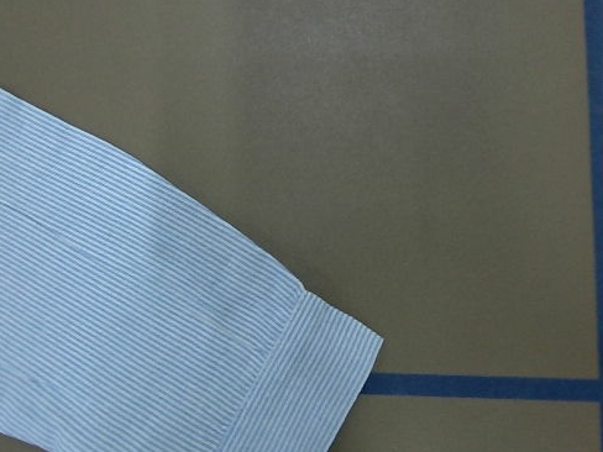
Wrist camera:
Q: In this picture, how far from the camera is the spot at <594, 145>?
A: 27.1 centimeters
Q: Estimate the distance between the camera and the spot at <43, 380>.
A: 26.4 centimeters
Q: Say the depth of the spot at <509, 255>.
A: 26.7 centimeters
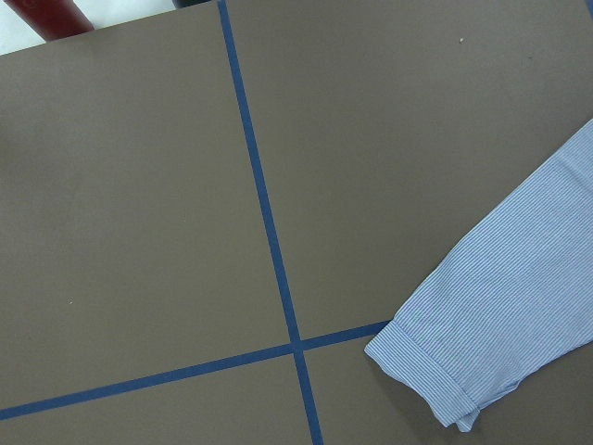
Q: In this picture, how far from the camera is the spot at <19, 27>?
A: 60.9 centimeters
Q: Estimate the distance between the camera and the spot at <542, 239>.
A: 43.0 centimeters
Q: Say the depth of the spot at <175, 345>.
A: 43.3 centimeters
